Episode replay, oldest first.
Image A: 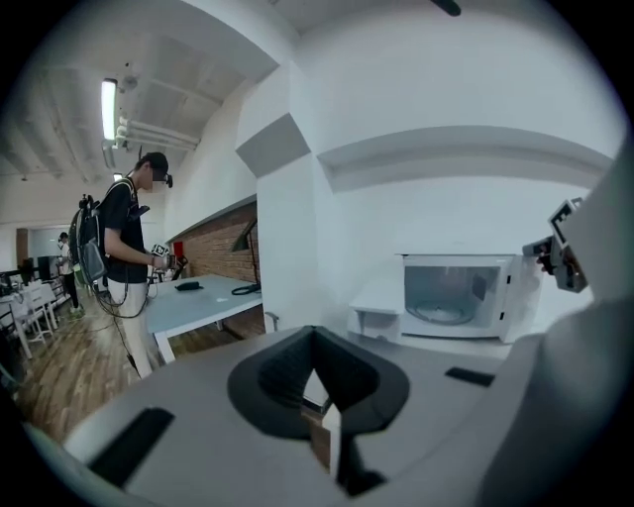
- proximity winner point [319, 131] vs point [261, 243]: Point [319, 131].
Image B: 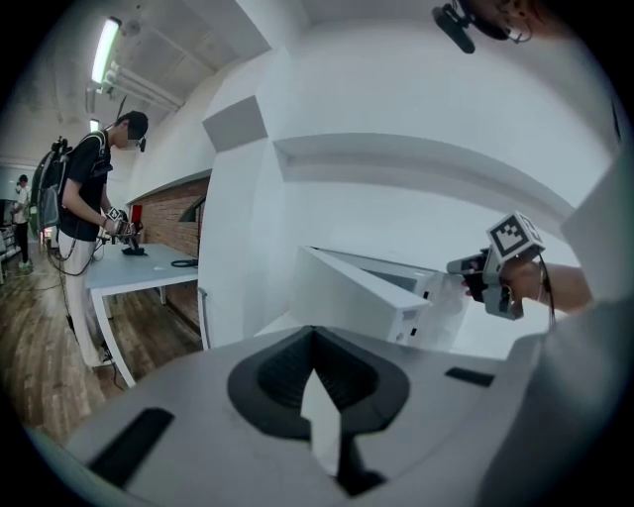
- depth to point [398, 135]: 431 millimeters.
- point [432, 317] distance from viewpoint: 287 millimeters.
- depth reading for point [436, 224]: 544 millimeters.
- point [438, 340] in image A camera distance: 321 millimeters.
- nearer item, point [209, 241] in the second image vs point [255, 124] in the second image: Point [255, 124] in the second image.
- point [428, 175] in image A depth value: 538 millimeters.
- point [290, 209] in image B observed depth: 744 millimeters.
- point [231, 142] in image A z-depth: 1074 millimeters.
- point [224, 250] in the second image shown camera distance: 656 millimeters.
